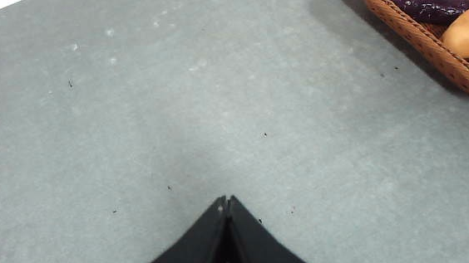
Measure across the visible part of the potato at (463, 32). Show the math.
Physical size ≈ 6.0 cm
Opposite edges: (463, 12), (463, 58)
Apparent size = 58 − 12 = 46 px
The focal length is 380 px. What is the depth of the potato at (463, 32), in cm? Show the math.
Distance = focal length × physical size / apparent size = 380 × 6.0 / 46 = 49.6 cm
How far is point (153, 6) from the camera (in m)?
0.684
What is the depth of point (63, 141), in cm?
54.3
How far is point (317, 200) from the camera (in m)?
0.446
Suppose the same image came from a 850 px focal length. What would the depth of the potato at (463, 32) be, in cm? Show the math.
Distance = focal length × physical size / apparent size = 850 × 6.0 / 46 = 110.9 cm
